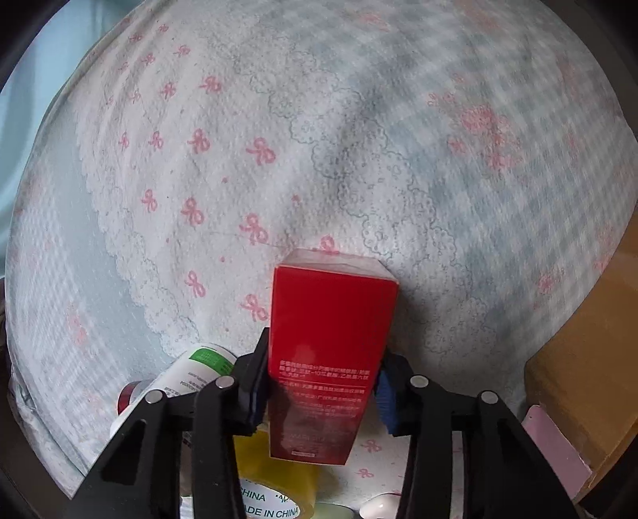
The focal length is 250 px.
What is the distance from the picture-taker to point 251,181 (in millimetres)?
111

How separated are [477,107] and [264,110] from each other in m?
0.118

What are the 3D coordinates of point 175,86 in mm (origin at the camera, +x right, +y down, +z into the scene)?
(-94, -122, 103)

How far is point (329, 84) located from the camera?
0.322 feet

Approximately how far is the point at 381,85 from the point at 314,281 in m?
0.106

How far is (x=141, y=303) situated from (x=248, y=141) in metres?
0.123

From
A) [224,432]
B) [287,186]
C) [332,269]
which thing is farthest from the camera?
[287,186]

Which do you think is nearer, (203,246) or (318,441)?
(318,441)

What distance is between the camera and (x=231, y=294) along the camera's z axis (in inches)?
4.84

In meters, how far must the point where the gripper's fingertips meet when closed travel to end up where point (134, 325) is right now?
0.134

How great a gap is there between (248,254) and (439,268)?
0.311 ft

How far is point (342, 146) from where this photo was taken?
10.4cm

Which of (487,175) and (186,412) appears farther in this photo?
(487,175)

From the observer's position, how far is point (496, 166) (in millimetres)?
97

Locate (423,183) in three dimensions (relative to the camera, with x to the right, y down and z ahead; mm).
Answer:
(49, -43, 104)

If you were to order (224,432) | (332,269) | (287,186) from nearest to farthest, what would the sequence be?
1. (224,432)
2. (332,269)
3. (287,186)

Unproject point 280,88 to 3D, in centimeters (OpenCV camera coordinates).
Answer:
(-2.1, -9.7, 10.1)

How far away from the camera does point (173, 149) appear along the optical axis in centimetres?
11.1

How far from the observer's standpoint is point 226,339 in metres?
0.129

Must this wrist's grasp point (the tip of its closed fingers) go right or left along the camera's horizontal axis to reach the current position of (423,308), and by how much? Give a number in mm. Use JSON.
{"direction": "right", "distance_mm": 51}

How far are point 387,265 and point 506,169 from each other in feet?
0.295

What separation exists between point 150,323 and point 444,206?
0.618 ft

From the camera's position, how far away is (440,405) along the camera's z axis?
0.063 meters

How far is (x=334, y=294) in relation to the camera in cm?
7.7

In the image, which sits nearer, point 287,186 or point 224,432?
point 224,432

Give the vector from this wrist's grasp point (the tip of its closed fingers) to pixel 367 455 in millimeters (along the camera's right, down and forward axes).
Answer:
(33, 95, 8)

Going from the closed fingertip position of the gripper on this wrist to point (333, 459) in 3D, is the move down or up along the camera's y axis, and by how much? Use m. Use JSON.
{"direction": "down", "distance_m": 0.058}
